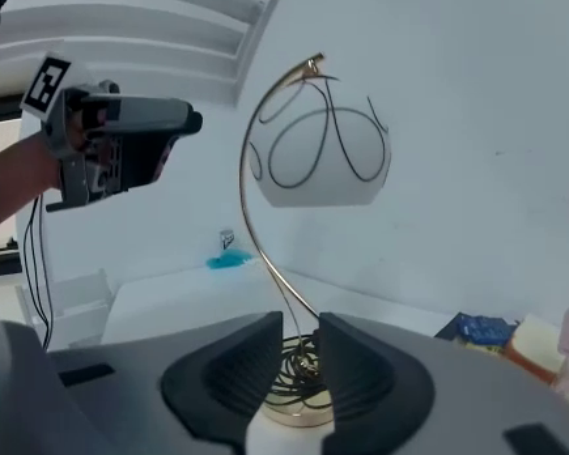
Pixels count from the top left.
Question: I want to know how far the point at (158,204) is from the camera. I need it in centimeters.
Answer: 77.0 centimeters

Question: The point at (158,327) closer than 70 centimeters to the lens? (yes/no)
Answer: yes

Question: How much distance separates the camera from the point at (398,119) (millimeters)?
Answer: 350 millimeters

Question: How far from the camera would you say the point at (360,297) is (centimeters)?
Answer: 47.2 centimeters

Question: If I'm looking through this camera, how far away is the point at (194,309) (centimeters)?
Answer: 49.2 centimeters

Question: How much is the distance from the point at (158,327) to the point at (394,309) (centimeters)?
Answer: 54.4 centimeters

